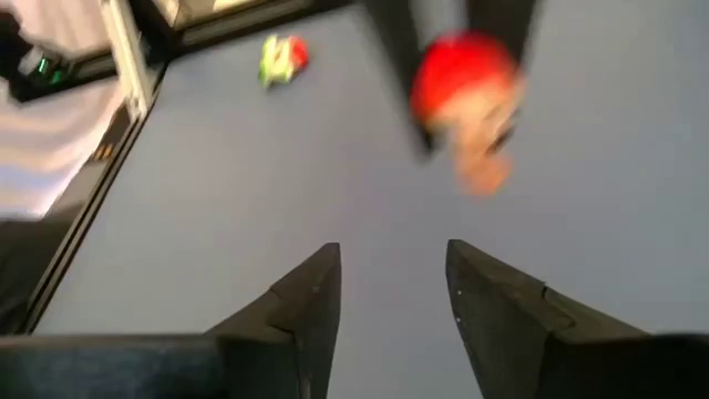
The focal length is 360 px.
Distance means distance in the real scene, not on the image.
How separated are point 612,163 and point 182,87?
0.431 meters

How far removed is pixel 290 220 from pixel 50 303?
8.21 inches

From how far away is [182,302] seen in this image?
24.2 centimetres

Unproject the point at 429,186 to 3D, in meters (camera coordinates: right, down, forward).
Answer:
(0.049, -0.009, 0.236)

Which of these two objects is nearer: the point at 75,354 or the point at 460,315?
the point at 75,354

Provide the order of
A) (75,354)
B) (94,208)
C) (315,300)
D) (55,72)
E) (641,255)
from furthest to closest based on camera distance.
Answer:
(55,72) → (94,208) → (641,255) → (315,300) → (75,354)

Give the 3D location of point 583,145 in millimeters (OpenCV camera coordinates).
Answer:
(140, -33, 218)

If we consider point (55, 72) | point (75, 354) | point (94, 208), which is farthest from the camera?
point (55, 72)

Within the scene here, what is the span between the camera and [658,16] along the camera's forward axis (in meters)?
0.261

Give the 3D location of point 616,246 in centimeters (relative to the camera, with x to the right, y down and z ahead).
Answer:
(13.2, 2.4, 18.0)

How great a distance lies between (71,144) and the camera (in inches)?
78.40

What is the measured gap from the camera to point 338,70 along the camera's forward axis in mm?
345

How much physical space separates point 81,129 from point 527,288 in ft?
8.438

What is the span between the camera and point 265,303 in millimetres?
67

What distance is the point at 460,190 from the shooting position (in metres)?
0.227

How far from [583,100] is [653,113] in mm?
39

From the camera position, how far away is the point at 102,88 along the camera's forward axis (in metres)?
0.495

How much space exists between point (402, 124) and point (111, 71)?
1.442 feet

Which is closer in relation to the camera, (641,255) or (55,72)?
(641,255)

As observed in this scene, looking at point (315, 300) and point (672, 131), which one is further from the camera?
point (672, 131)

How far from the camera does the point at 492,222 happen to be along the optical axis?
0.208 metres

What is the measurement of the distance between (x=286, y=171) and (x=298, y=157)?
0.049ft

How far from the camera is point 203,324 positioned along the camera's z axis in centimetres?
22.7
